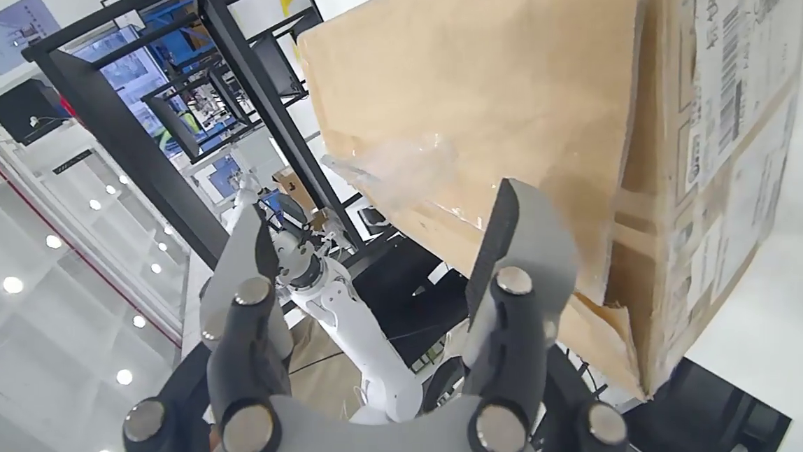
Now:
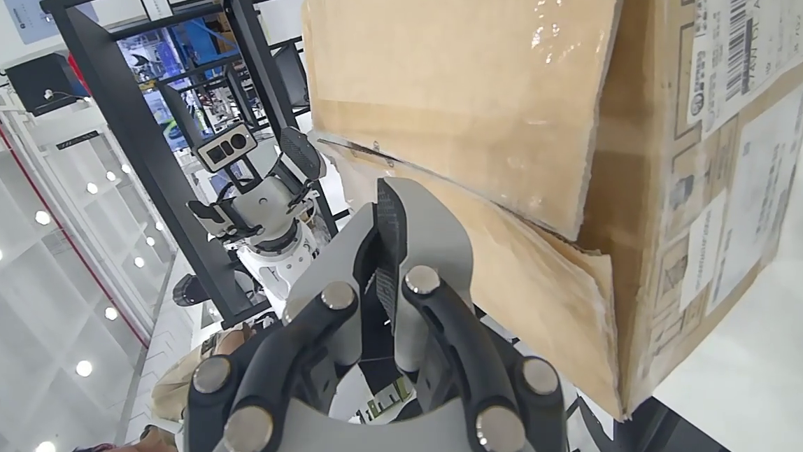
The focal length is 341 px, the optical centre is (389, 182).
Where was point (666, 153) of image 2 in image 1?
[668, 222]
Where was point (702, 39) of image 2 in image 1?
[697, 126]
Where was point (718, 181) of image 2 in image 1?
[714, 212]
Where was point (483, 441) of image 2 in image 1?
on the gripper
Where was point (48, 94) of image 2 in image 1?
[33, 121]
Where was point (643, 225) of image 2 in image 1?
[652, 269]
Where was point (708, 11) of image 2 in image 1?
[702, 103]
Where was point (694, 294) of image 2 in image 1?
[699, 296]
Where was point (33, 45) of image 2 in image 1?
[8, 74]
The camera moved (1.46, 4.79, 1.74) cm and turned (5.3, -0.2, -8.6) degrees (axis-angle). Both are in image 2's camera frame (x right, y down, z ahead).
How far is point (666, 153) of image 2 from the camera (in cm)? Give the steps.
Same point in image 1: (668, 222)
Lens distortion: too large to triangulate
Depth ≈ 9.7 cm
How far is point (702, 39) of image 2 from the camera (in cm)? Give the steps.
Same point in image 1: (697, 126)
Lens distortion: too large to triangulate
Depth ≈ 9.0 cm
